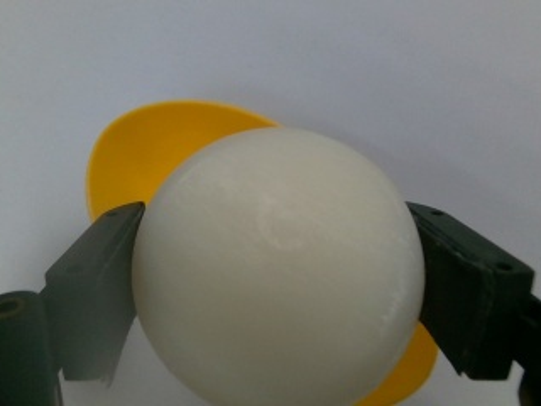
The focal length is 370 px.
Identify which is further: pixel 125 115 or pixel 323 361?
pixel 125 115

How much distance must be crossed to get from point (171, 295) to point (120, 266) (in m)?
0.014

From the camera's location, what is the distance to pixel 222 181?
70 millimetres

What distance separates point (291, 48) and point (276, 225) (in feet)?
0.519

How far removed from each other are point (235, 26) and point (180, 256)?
0.173 meters

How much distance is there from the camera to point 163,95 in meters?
0.194

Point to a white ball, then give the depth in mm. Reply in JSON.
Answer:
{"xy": [278, 273], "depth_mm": 64}

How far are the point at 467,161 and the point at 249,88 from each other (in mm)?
111

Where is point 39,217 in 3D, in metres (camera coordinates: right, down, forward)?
(-0.119, 0.007, 0.179)

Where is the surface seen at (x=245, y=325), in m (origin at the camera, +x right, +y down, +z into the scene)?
(-0.004, 0.021, 0.064)

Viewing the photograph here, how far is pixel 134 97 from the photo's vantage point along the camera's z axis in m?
0.194

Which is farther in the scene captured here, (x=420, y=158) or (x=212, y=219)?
(x=420, y=158)

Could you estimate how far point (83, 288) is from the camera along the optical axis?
61 mm

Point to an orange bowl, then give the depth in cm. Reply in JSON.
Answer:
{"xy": [159, 148], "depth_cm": 14.2}

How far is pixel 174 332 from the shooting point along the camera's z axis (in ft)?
0.220

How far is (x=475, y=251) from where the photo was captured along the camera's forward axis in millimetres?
73

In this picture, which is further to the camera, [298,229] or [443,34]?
[443,34]

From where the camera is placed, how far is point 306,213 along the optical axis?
0.067 metres

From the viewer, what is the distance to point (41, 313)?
2.26 inches
